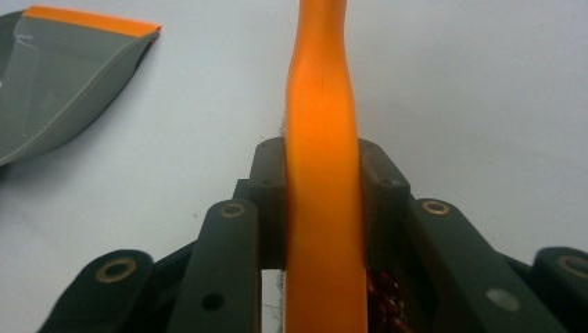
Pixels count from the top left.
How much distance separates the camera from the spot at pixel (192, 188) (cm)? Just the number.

17.5

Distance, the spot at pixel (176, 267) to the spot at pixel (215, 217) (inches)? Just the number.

0.5

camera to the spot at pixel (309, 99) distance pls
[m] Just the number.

0.080

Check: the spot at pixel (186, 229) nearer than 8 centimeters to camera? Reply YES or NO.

NO.

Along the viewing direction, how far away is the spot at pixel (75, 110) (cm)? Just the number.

19.9

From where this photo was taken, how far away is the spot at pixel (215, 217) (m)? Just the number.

0.071

